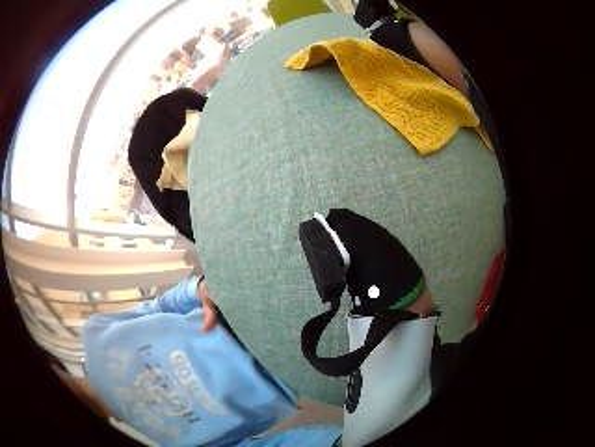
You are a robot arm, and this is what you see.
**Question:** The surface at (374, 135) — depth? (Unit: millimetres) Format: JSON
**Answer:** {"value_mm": 107}

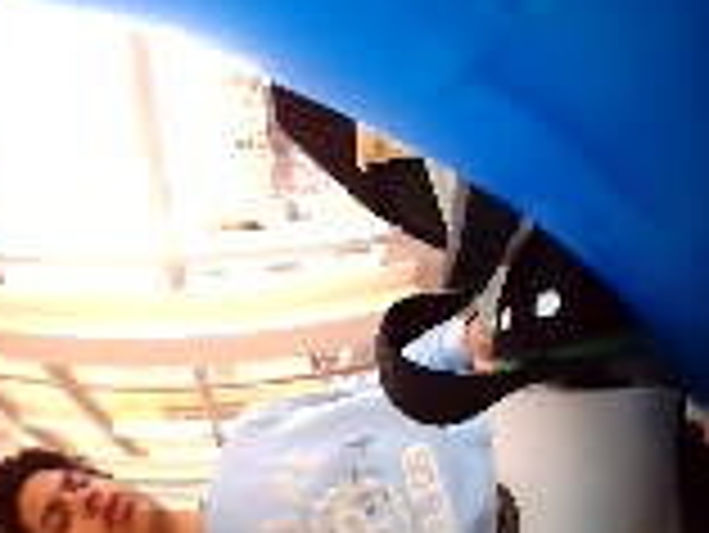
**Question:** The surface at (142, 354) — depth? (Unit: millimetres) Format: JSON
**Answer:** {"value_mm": 1335}

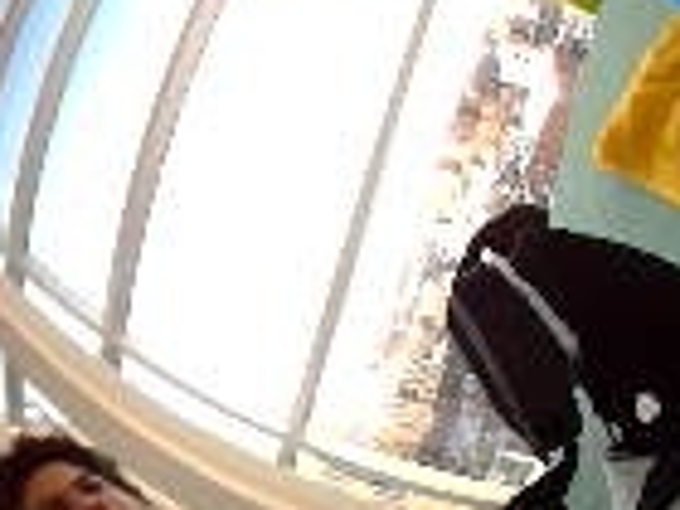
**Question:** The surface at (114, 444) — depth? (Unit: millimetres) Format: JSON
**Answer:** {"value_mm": 1513}

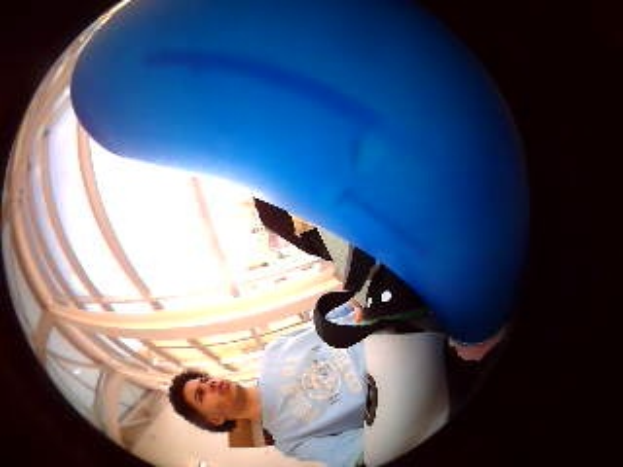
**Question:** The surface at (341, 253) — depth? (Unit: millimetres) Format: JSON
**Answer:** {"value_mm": 331}

